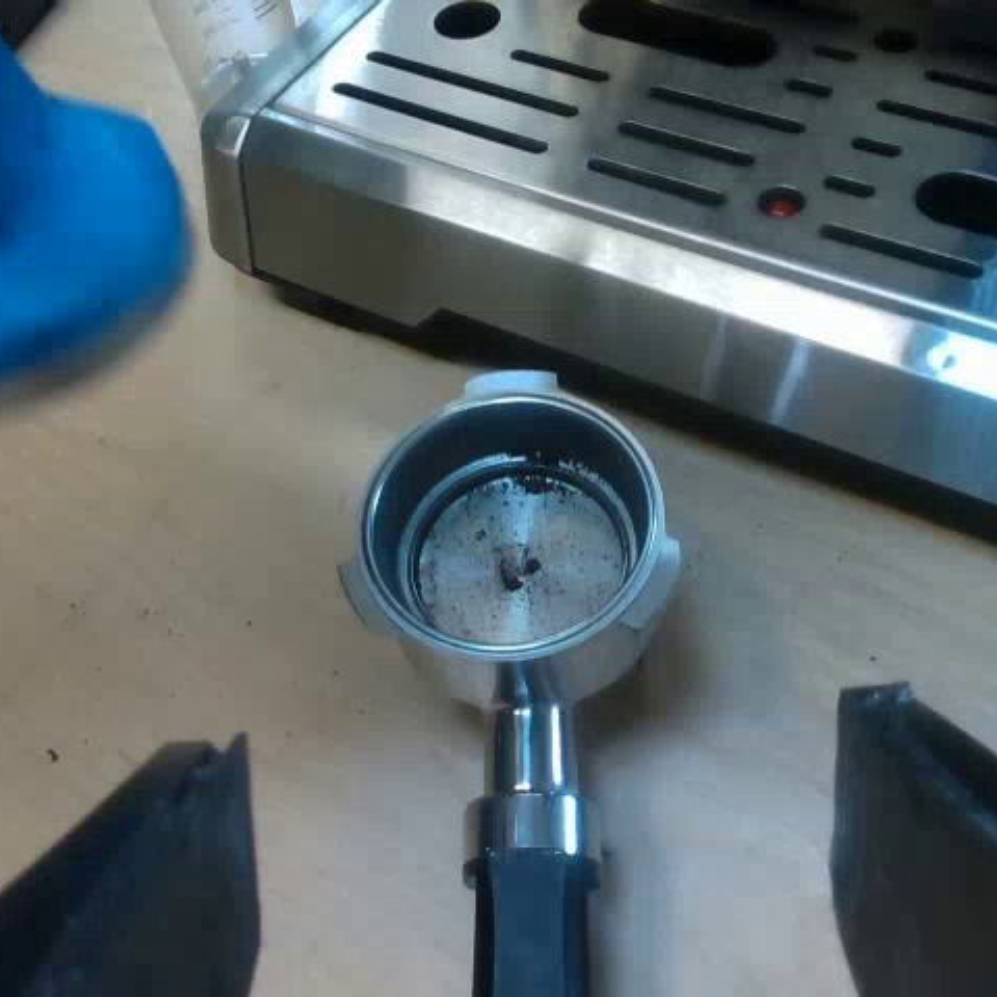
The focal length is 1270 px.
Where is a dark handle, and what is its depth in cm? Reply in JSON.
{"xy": [530, 944], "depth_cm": 22.4}
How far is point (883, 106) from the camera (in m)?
0.316
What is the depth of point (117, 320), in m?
0.156
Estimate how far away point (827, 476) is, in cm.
31.9
